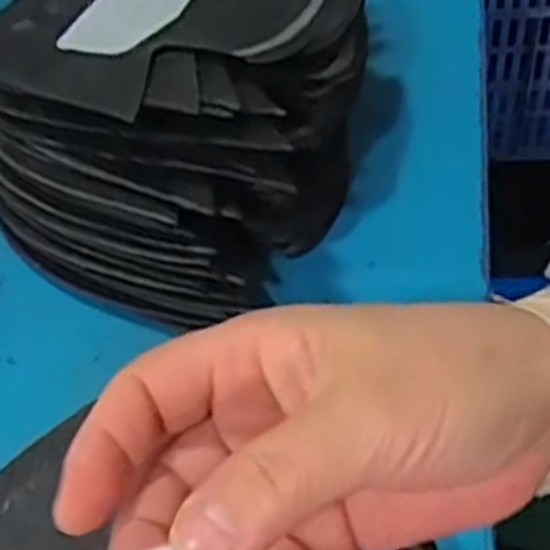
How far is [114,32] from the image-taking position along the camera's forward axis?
387 mm

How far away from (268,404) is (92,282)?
19.4 centimetres

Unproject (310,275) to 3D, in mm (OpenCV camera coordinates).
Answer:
(17, 0, 422)

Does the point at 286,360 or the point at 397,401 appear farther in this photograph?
the point at 286,360

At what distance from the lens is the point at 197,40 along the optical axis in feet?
1.231

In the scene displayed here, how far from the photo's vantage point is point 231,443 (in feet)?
0.795

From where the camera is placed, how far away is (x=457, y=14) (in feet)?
1.768

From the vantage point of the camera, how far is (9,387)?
0.396 metres

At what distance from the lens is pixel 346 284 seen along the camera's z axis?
0.419 meters

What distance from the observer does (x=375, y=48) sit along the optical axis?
534 millimetres

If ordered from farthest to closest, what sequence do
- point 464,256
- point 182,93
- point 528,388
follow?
point 464,256, point 182,93, point 528,388

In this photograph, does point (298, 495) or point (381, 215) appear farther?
point (381, 215)

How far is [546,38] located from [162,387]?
79.4 cm

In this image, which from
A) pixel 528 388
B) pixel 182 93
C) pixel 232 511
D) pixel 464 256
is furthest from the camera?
pixel 464 256

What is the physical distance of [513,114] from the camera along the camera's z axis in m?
0.998

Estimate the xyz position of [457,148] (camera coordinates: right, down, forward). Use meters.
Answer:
(0.095, -0.065, 0.469)

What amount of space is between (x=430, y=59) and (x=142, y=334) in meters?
0.242

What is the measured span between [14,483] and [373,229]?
20.8 cm

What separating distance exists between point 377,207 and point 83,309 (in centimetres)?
15.5

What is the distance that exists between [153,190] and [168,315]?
0.213ft

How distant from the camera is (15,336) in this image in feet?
1.348

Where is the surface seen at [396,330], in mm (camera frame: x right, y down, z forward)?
(31, 15, 229)

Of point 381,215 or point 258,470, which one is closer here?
point 258,470
